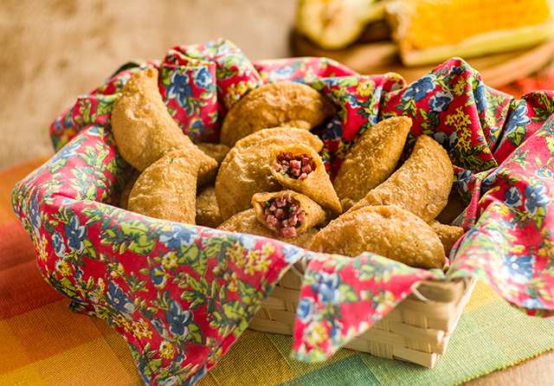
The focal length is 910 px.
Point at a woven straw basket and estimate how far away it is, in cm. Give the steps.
Position in the image: (394, 330)
Opposite edges: (257, 312), (456, 323)
Span in pixels = sqrt((456 - 257)^2 + (323 - 312)^2) = 199 px
True span ≈ 14.4 cm
Distance from the camera = focal length * true span / span in pixels = 910 * 14.4 / 199 = 65.8 cm
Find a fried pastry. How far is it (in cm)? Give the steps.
Position in the image: (382, 236)
Opposite edges: (321, 229), (441, 243)
Span in pixels = sqrt((441 - 321)^2 + (243 - 229)^2) = 121 px
True span ≈ 8.9 cm
Distance from the camera = focal length * true span / span in pixels = 910 * 8.9 / 121 = 66.9 cm
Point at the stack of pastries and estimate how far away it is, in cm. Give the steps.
Position in the image: (288, 175)
Opposite edges: (114, 136), (462, 229)
Span in pixels = sqrt((462 - 114)^2 + (229 - 136)^2) = 360 px
True span ≈ 29.8 cm
Distance from the camera = focal length * true span / span in pixels = 910 * 29.8 / 360 = 75.3 cm
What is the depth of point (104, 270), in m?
0.696
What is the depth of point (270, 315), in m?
0.703
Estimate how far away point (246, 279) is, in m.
0.636
